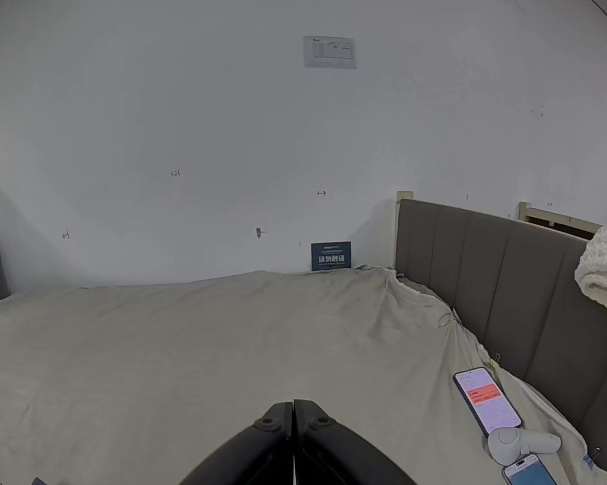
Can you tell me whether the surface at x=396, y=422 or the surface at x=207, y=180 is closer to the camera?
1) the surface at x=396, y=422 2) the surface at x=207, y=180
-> 1)
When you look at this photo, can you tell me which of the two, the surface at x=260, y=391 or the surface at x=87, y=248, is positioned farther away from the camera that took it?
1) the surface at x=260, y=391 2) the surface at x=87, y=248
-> 2)
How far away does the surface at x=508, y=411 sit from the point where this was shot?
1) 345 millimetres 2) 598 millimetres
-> 1)
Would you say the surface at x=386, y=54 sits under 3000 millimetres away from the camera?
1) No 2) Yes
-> 2)
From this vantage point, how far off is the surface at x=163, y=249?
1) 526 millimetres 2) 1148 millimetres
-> 2)
